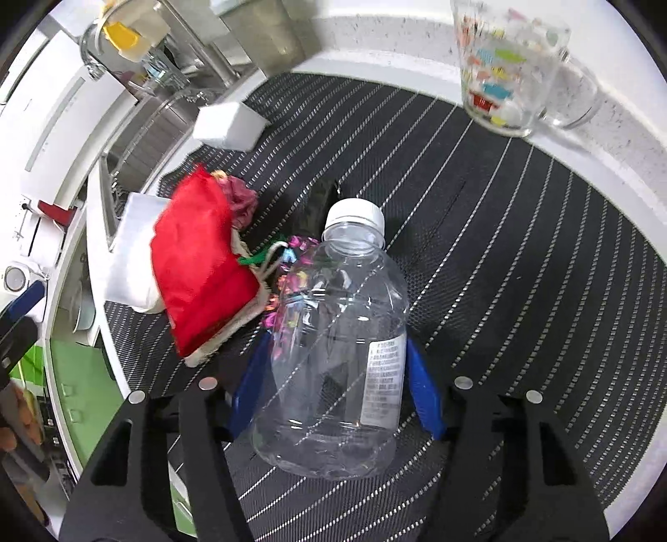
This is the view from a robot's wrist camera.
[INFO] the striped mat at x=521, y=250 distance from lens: 13.1 cm
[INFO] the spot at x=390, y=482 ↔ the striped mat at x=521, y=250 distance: 16.7 cm
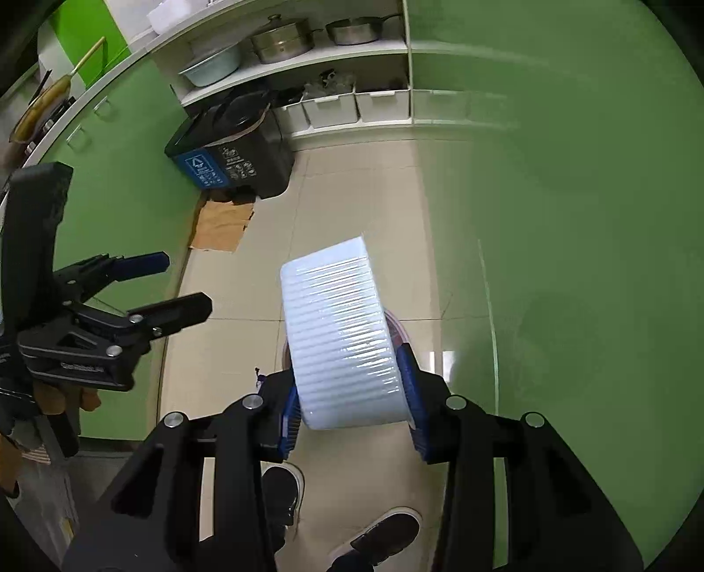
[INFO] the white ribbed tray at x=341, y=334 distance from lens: 9.4 cm
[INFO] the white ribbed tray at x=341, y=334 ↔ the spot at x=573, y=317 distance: 13.4 cm
